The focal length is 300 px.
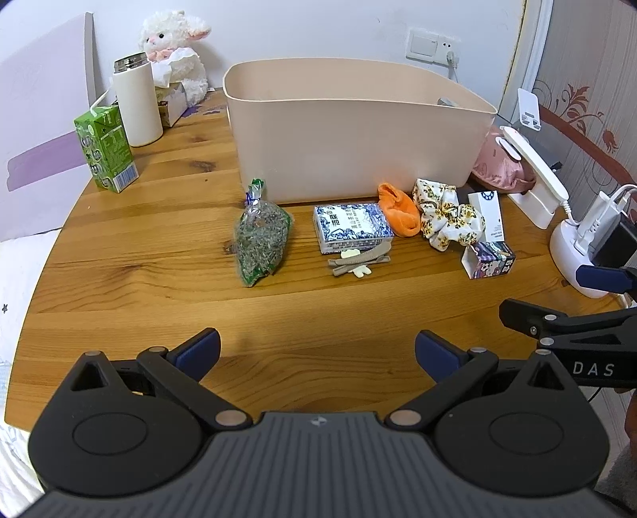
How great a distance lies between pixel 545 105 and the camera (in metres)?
0.642

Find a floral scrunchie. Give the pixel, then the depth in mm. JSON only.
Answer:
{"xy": [450, 221], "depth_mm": 258}

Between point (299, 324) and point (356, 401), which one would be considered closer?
point (356, 401)

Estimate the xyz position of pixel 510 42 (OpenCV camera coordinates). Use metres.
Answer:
(0.598, -0.681, 0.596)

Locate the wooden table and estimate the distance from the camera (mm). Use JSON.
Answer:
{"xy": [159, 279], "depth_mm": 234}

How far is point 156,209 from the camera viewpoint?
0.972 feet

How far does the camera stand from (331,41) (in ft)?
1.910

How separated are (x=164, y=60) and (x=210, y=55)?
5.96 inches

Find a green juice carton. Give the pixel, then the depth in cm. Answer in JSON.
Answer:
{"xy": [106, 152], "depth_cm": 27.0}

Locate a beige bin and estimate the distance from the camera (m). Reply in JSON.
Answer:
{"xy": [358, 132], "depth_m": 0.241}

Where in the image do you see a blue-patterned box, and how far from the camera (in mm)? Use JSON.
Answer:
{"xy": [350, 227], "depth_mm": 254}

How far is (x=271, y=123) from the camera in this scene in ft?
0.722

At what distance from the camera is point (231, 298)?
22.8 cm

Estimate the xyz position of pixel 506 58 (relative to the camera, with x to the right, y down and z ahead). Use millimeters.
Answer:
(595, -639, 645)

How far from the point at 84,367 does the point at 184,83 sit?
0.589m

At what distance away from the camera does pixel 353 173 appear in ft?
0.917

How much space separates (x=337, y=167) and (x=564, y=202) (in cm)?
29.2

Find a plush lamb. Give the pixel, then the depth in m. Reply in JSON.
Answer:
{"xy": [173, 56], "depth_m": 0.424}

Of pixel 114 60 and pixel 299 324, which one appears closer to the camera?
pixel 299 324

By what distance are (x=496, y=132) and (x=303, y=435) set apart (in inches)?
18.05

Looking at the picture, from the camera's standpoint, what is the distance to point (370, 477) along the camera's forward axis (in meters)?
0.042

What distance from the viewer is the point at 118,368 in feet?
0.267

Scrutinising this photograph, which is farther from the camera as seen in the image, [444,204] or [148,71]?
[148,71]
